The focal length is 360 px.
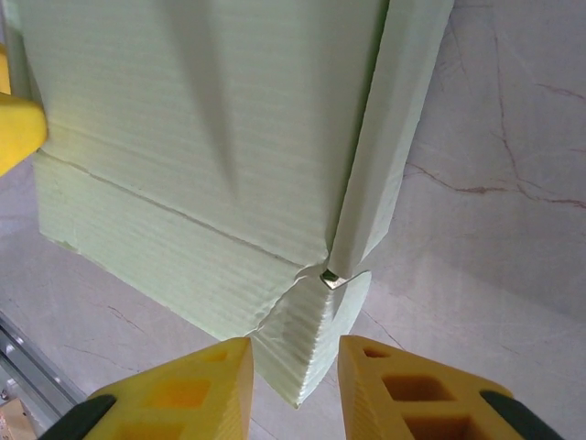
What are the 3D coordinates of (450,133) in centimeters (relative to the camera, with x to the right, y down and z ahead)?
(4.8, -2.6, 10.7)

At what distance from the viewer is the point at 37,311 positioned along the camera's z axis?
27.1 centimetres

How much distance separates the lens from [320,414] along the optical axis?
0.154 meters

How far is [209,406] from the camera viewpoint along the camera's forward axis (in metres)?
0.060

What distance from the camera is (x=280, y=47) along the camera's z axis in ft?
0.241

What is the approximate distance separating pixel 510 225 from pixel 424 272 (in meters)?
0.030

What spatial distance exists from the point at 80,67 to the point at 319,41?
0.278 feet

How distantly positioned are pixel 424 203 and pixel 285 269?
0.185ft

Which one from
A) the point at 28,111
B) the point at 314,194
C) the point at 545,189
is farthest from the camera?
the point at 28,111

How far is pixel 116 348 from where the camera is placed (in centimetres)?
22.5

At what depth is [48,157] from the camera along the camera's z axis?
5.50 inches

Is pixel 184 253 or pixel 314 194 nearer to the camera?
pixel 314 194

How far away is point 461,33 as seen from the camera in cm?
10.0

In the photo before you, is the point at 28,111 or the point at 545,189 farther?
the point at 28,111

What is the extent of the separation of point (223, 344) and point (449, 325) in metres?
0.077

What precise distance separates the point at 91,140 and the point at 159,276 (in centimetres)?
5.0

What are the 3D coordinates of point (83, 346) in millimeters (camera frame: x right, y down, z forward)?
(-142, 87, 247)

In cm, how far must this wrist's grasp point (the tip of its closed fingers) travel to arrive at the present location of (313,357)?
0.9

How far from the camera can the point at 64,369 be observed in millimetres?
269

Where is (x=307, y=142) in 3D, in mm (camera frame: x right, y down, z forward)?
(4, -16, 74)

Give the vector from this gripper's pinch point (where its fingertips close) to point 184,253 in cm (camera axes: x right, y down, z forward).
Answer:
(-3.2, -2.6, 1.1)

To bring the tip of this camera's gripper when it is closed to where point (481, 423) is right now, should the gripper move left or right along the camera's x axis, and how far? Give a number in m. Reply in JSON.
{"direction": "right", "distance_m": 0.028}

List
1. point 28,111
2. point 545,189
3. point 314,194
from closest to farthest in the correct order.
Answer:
point 314,194 → point 545,189 → point 28,111

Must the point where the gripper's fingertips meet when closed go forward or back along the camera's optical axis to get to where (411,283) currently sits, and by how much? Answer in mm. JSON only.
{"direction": "forward", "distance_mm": 30}

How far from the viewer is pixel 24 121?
131 millimetres

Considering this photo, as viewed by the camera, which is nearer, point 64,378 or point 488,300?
point 488,300
